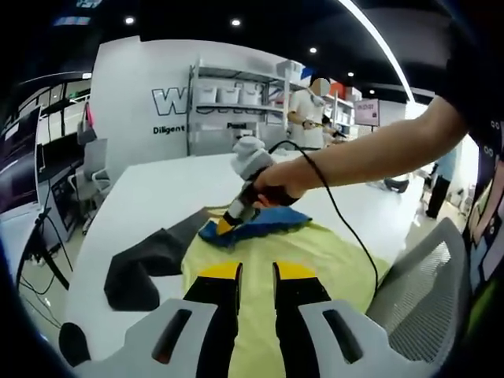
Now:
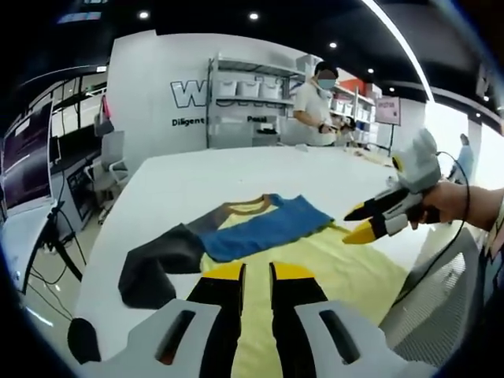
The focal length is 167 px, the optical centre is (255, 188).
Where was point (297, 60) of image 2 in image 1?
[277, 65]
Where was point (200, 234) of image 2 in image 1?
[181, 237]
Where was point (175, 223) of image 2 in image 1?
[156, 228]
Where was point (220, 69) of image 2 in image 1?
[200, 76]
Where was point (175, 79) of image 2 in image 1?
[156, 86]
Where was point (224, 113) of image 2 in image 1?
[204, 121]
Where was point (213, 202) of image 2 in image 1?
[193, 207]
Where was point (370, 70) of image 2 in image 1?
[350, 74]
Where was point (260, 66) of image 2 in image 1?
[240, 72]
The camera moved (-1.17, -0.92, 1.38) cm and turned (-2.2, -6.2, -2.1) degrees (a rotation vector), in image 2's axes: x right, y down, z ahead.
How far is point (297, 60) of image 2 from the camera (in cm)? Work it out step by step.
In image 1: (277, 65)
Lens distortion: too large to triangulate
Depth by eye ≈ 248.8 cm
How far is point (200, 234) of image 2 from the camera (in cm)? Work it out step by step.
In image 1: (181, 237)
Lens distortion: too large to triangulate
Depth by eye ≈ 33.7 cm
